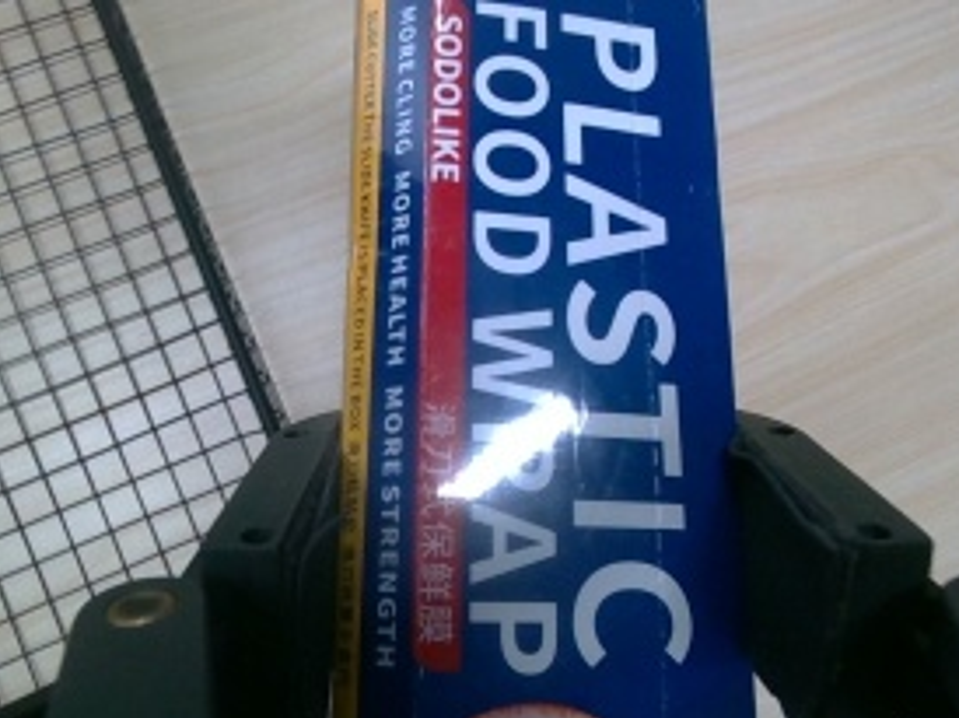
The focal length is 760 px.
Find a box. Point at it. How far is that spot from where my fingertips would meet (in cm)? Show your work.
Where the fingertips would meet: at (523, 471), depth ≈ 11.4 cm
Box: at (544, 674), depth ≈ 8.2 cm
Ahead = object depth - fingertip depth = 8.2 - 11.4 = -3.2 cm
Right of the fingertips ≈ 0.0 cm
Down from the fingertips ≈ 2.0 cm
Straight-line distance = √(ahead² + right² + down²) = √((-3.2)² + 0.0² + 2.0²) = 3.8 cm
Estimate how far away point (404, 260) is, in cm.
9.3
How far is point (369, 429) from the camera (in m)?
0.09
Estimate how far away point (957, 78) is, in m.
0.30
